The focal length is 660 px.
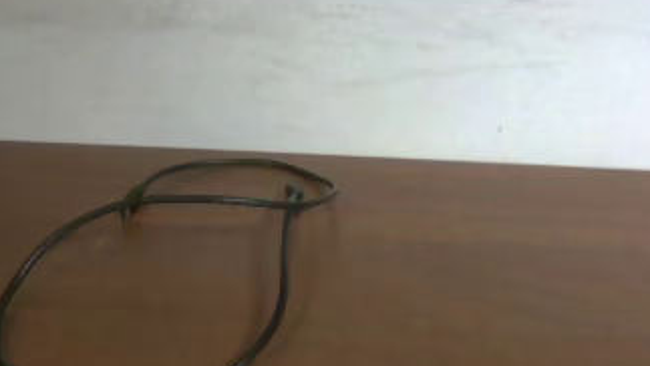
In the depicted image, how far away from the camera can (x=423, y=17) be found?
580 millimetres

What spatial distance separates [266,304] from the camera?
16.14 inches

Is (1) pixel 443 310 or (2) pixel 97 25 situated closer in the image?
(1) pixel 443 310

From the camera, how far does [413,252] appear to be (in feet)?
1.576

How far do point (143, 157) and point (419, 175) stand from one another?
255 mm

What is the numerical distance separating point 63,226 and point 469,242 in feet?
1.012

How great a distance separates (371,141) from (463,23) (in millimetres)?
130

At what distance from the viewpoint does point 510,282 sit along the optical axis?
1.480ft

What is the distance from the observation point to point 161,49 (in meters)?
0.593

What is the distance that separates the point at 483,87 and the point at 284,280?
0.280m

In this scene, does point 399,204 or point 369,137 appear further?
point 369,137

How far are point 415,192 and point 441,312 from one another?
17.3cm

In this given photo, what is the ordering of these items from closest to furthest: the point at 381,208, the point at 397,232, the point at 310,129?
the point at 397,232, the point at 381,208, the point at 310,129

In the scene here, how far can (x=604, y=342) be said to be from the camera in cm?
39.8

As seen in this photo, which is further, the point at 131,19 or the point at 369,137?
the point at 369,137

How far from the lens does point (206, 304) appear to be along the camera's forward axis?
0.406 m

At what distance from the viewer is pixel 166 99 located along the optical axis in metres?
0.613

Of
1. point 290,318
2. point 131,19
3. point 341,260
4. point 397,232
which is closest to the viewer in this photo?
point 290,318

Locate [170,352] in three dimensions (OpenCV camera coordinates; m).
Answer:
(-0.089, 0.098, 0.363)

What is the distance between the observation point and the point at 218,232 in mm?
489

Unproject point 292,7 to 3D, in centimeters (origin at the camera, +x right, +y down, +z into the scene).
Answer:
(-2.9, -15.0, 57.8)

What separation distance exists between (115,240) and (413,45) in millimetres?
305

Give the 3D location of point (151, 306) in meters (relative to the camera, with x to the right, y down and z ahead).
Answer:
(-0.110, 0.079, 0.402)
